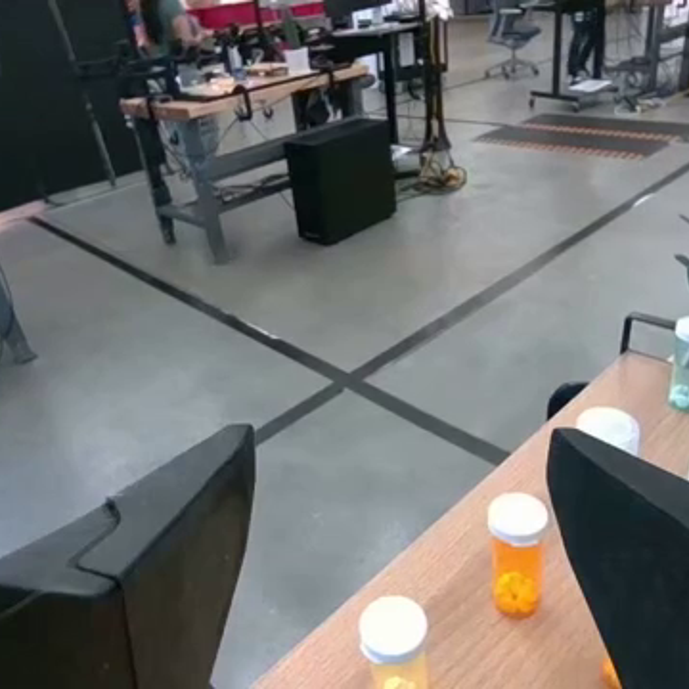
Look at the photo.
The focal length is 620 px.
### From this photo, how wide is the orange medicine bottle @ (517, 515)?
Approximately 0.022 meters.

